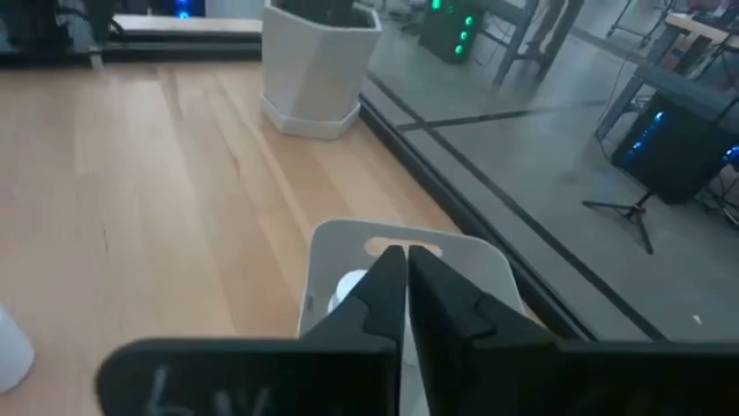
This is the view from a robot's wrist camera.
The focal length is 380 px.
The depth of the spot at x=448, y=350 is 7.0 centimetres.
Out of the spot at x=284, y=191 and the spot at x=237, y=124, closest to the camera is the spot at x=284, y=191.
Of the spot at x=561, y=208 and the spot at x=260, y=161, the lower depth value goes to the spot at x=260, y=161.
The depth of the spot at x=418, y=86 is 299.3 centimetres.
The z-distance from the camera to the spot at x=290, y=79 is 42.9 centimetres.
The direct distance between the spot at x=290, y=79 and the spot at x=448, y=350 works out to 41.2 centimetres.
